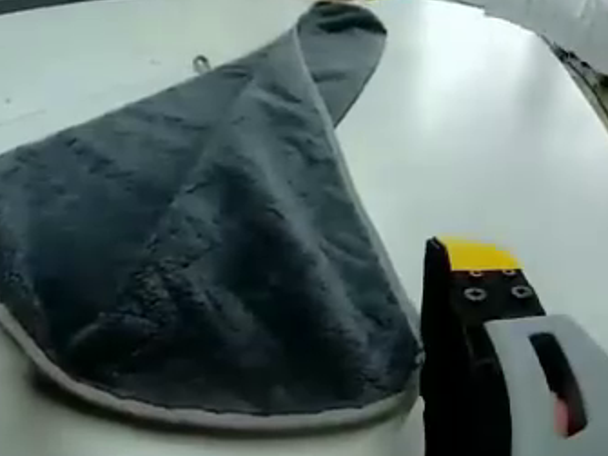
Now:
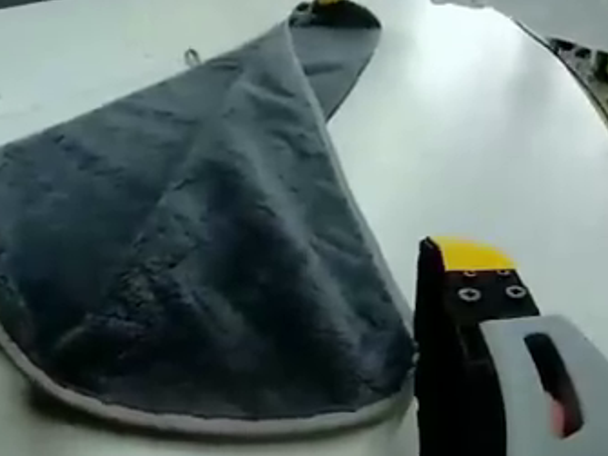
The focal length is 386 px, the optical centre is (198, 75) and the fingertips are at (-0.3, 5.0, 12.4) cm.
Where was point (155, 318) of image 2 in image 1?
[167, 317]
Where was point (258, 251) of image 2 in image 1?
[269, 254]
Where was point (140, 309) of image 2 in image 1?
[154, 307]
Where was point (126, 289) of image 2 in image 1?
[141, 287]
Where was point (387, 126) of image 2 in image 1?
[393, 132]
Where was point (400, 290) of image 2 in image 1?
[405, 292]
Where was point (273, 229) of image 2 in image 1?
[282, 232]
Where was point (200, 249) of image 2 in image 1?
[213, 251]
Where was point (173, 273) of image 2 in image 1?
[186, 273]
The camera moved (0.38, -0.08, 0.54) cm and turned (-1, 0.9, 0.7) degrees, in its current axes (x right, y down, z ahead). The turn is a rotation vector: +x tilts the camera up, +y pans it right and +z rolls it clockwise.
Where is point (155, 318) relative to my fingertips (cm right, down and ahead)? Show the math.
Same point in image 1: (167, 317)
Lens distortion: too large to triangulate
Estimated depth ≈ 13.0 cm
Right of the camera ≈ -1.7 cm
Down from the camera ≈ 9.6 cm
Offset = (right, down, depth) - fingertips = (-1.7, 9.6, 13.0) - (-0.3, 5.0, 12.4) = (-1.4, 4.6, 0.6) cm
Is that point where the fingertips would close? no
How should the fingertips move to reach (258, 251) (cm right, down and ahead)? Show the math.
Same point in image 1: (269, 254)
Lens distortion: too large to triangulate
Estimated depth ≈ 16.7 cm
Right of the camera ≈ 2.8 cm
Down from the camera ≈ 8.3 cm
Offset = (right, down, depth) - fingertips = (2.8, 8.3, 16.7) - (-0.3, 5.0, 12.4) = (3.1, 3.3, 4.3) cm
Is that point where the fingertips would close? no
